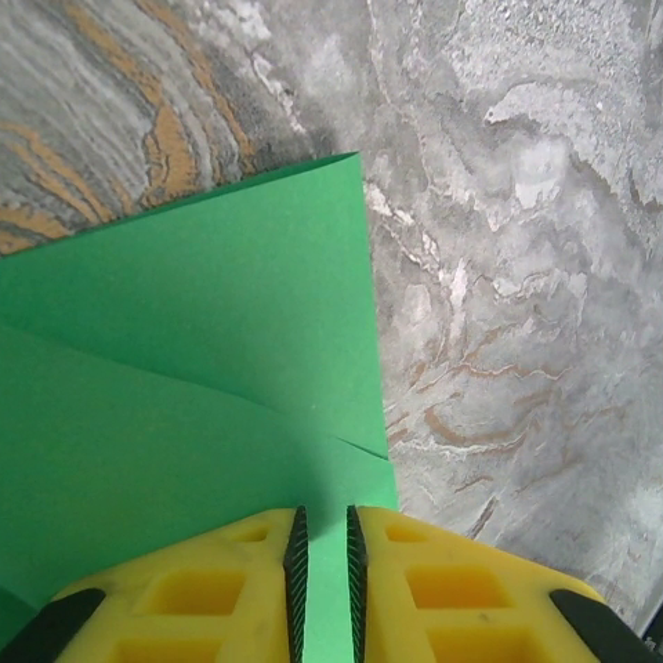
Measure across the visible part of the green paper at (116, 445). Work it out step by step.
Actual size ≈ 2.7 cm
Endpoints: (71, 581), (141, 371)
Apparent size = √((141 - 71)² + (581 - 371)²) = 221 px
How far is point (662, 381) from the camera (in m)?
0.24
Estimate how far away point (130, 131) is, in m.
0.06
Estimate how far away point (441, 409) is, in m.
0.12
